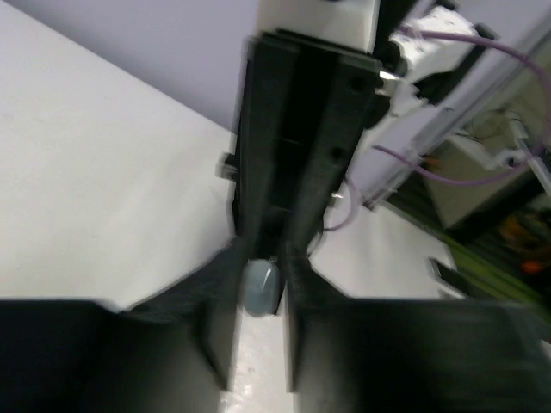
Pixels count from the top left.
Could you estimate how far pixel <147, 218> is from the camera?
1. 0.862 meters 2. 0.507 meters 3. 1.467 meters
2. 0.507 meters
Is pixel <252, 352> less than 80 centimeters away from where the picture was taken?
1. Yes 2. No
1. Yes
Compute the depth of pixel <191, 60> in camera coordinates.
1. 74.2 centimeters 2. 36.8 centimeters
1. 74.2 centimeters
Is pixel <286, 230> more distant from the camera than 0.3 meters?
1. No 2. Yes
1. No
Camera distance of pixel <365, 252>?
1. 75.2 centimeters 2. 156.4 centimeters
1. 75.2 centimeters
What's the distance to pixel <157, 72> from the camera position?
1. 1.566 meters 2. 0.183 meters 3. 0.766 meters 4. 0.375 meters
3. 0.766 meters
